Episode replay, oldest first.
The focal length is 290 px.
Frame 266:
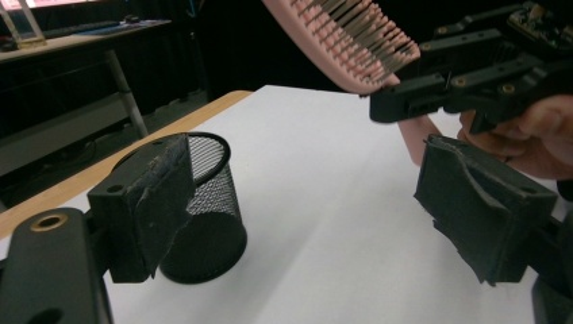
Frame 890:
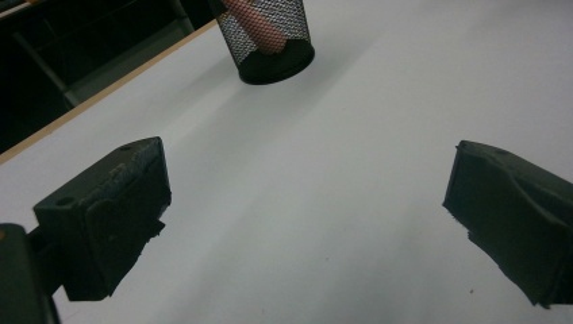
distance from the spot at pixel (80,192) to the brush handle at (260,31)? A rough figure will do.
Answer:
approx. 24 cm
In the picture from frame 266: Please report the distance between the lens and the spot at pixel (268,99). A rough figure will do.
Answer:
approx. 58 cm
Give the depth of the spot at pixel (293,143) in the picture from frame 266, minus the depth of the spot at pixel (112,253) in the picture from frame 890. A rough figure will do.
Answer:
36 cm
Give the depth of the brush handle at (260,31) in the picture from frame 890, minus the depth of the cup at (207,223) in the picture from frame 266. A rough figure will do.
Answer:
4 cm
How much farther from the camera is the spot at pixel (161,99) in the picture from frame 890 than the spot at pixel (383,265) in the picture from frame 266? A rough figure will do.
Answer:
9 cm
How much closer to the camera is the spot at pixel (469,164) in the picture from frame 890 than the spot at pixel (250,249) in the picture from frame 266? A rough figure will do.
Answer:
19 cm
